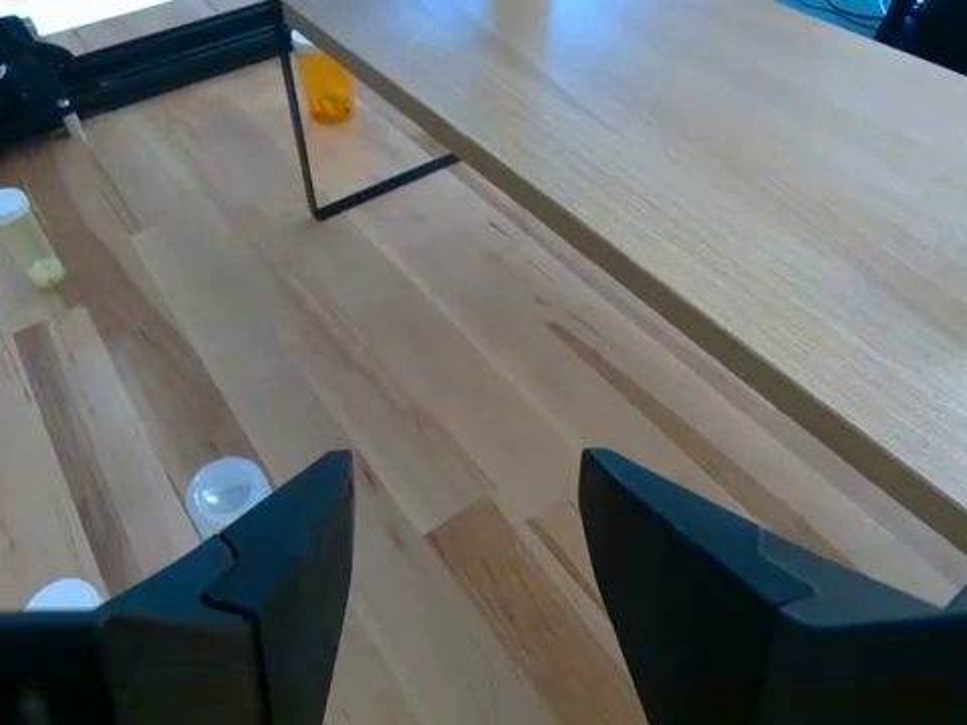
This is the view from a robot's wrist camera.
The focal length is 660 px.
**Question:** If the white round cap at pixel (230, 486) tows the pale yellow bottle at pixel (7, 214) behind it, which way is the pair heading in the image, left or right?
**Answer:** Right.

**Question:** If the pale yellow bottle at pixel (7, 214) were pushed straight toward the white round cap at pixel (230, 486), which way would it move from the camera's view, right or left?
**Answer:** Right.

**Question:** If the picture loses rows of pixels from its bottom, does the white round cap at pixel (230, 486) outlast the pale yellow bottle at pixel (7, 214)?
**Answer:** No.

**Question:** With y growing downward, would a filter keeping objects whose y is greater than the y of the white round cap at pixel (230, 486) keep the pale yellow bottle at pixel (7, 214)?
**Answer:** No.

